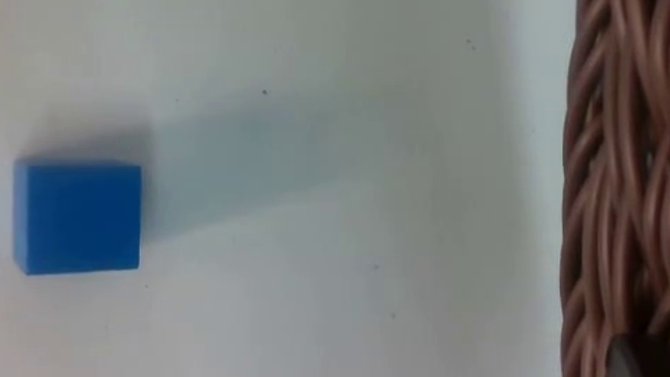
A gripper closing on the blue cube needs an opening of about 3.3 cm.
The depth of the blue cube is 22.5 cm.
